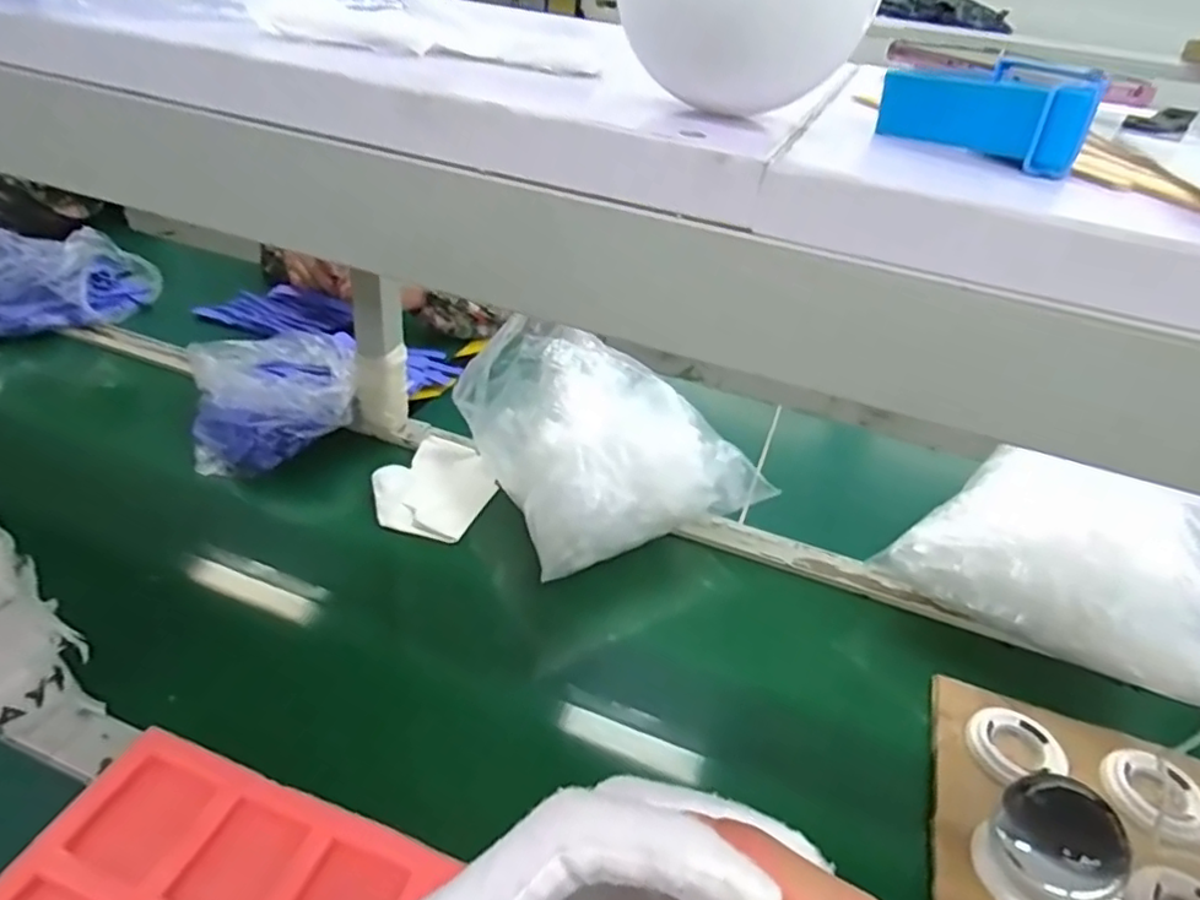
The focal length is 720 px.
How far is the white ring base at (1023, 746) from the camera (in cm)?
57.4
